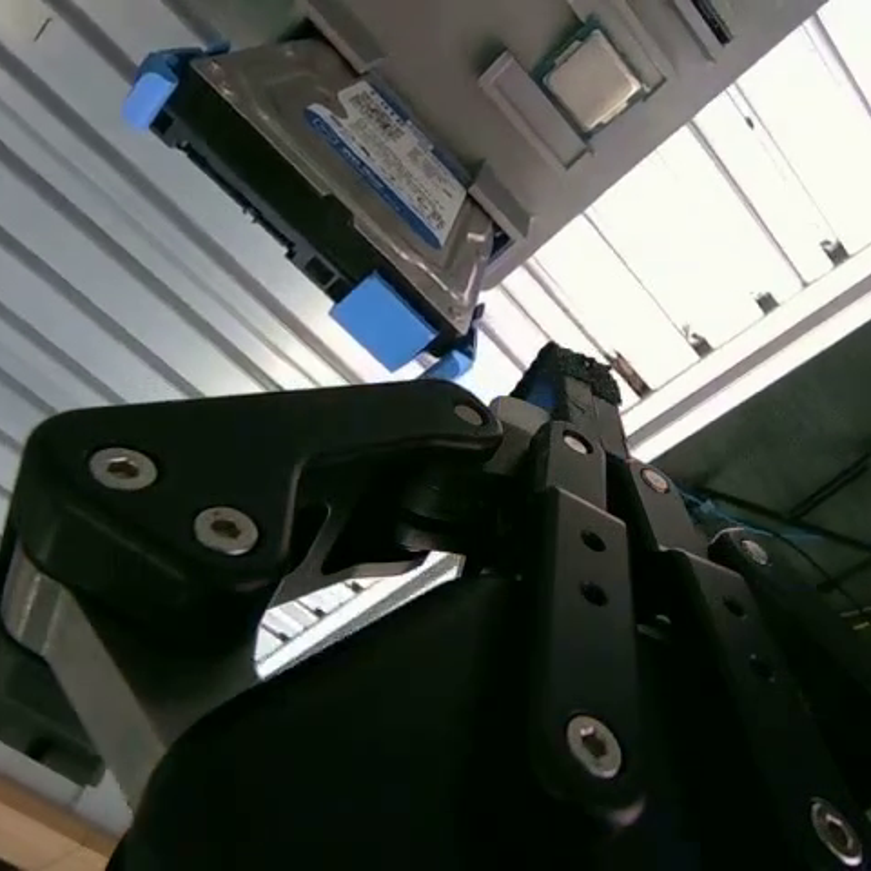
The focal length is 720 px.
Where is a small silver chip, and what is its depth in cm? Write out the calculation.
Pixel: (592, 80)
Opposite edges: (564, 49), (620, 113)
Apparent size = sqrt((620 - 564)**2 + (113 - 49)**2) = 85 px
Real size ~ 3.5 cm
Depth = focal length * real size / apparent size = 720 * 3.5 / 85 = 29.6 cm
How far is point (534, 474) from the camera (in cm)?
10.9
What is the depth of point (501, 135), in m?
0.323
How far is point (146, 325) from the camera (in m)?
0.394
